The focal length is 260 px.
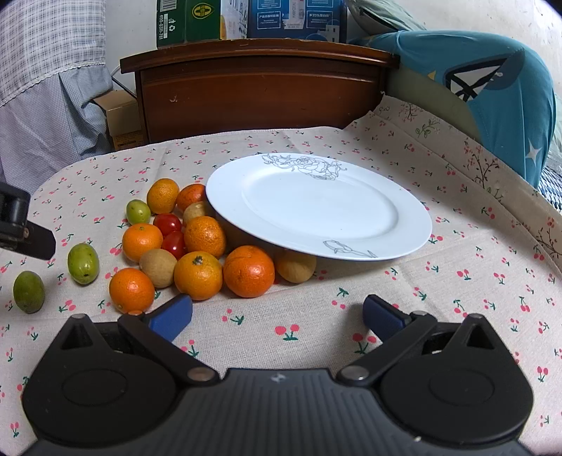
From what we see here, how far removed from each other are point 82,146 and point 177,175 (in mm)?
428

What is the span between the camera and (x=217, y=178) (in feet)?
0.75

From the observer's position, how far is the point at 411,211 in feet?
0.72

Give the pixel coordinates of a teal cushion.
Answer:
(492, 105)

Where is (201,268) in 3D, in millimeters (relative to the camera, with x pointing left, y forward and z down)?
(45, 150, 19)

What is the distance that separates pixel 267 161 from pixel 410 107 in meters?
0.26

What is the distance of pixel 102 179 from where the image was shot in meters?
0.30

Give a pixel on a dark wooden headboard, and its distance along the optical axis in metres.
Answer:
[260, 87], 0.400 metres

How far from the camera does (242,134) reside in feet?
1.34

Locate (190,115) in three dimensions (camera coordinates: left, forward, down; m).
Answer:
(0.156, 0.417, -0.218)

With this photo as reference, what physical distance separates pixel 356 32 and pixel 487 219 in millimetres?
618

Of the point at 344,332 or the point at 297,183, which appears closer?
the point at 344,332

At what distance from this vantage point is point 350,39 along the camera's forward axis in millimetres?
556

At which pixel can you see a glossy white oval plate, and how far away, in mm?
(316, 207), 230 mm

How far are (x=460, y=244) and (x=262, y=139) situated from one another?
0.32 m

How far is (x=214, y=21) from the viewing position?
0.30 metres

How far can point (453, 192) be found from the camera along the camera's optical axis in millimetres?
272

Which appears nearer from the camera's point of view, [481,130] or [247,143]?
[481,130]

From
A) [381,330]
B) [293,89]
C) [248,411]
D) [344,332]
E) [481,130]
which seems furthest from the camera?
[293,89]

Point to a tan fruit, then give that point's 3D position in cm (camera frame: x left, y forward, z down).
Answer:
(295, 268), at (-1.1, 16.3, 2.0)

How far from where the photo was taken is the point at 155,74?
356 mm
